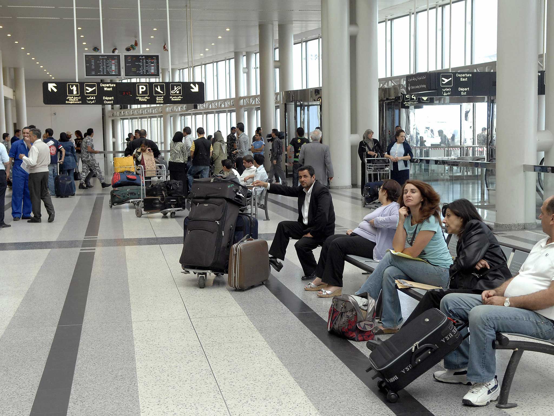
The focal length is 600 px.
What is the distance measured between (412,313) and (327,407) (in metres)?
0.95

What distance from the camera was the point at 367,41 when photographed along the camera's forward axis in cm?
1684

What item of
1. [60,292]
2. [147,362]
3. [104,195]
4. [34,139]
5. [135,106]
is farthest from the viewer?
[135,106]

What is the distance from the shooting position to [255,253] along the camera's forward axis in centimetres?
602

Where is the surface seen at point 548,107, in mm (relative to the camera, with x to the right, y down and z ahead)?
(4757, -1759, 10445)

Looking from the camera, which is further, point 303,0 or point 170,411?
point 303,0

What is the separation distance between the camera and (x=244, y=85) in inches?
1267

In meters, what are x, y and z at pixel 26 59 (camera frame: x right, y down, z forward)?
(-13.21, -7.83, 31.48)

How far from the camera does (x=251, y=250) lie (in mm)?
5977

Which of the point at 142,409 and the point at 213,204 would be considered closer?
the point at 142,409

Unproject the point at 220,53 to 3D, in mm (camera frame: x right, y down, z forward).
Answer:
(-3090, -8359, 32375)

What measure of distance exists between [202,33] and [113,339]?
22.5 metres

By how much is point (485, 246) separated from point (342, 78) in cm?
1277

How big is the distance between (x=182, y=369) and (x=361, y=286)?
6.31 ft

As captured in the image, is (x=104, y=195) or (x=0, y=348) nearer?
(x=0, y=348)

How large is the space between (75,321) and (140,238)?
4437 millimetres

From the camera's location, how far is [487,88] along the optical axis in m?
15.9

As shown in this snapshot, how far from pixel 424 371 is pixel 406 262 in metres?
1.29

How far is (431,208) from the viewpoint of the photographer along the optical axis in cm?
449

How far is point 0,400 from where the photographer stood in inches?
133

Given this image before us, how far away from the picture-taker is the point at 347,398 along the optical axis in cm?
338

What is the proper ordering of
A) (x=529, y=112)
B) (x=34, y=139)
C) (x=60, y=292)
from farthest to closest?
(x=34, y=139)
(x=529, y=112)
(x=60, y=292)

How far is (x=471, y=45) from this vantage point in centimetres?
1908
